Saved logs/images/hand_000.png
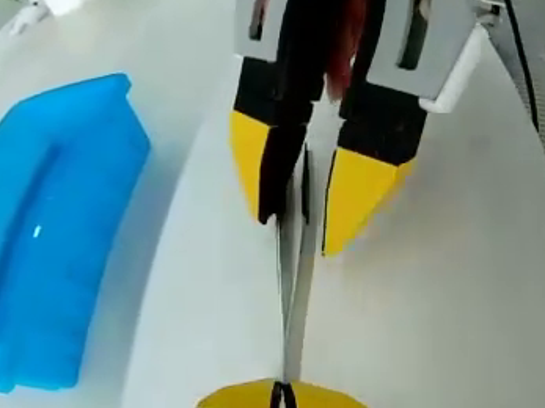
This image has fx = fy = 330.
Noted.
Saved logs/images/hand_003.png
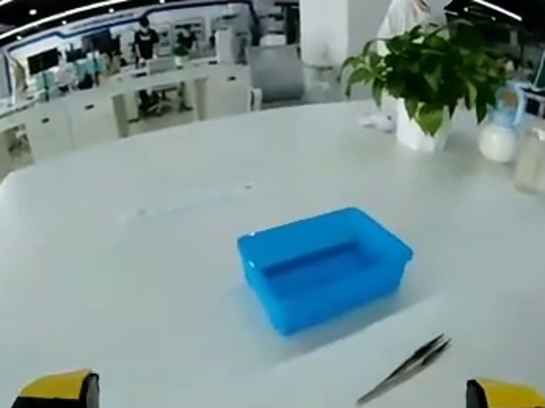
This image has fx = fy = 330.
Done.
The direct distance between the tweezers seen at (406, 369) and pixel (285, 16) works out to 233 inches.
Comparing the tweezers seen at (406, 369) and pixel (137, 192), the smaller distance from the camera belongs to the tweezers seen at (406, 369).
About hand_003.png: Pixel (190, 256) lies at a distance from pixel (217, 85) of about 93 inches.
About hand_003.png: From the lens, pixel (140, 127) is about 145 inches away.
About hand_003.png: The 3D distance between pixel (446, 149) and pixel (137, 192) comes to 29 inches.
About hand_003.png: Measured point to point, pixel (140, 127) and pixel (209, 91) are 60 inches apart.
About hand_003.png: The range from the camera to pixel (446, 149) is 30 inches.
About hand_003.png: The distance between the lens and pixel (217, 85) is 100 inches.
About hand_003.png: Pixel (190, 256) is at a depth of 17 inches.
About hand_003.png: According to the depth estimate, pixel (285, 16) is 201 inches from the camera.
